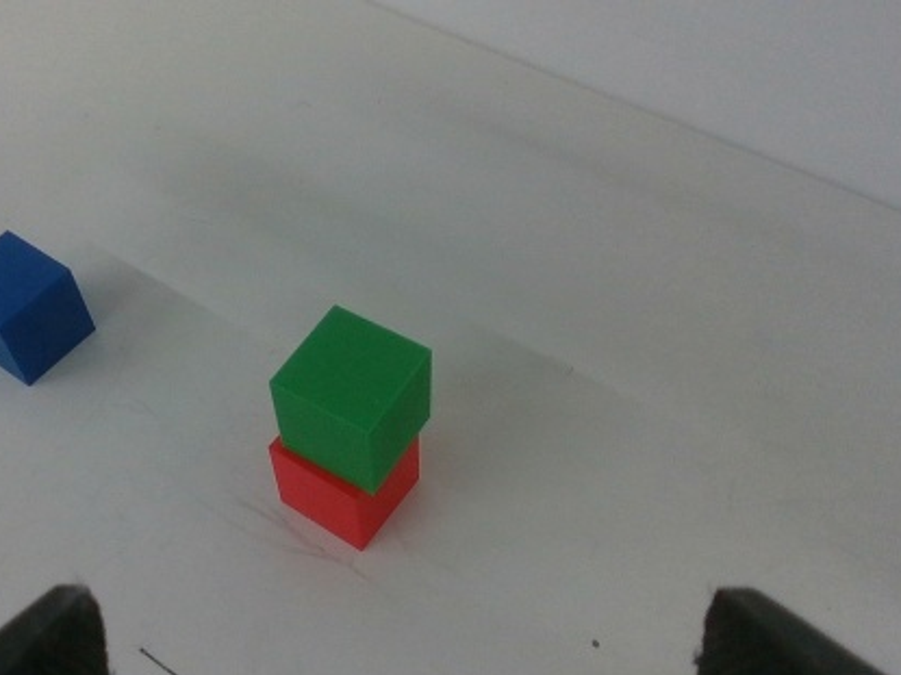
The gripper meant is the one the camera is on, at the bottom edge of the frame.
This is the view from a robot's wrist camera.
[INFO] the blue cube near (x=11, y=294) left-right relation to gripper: Left.
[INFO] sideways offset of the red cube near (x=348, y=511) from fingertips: Left 1 centimeter.
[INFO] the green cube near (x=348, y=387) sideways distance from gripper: Left 1 centimeter.
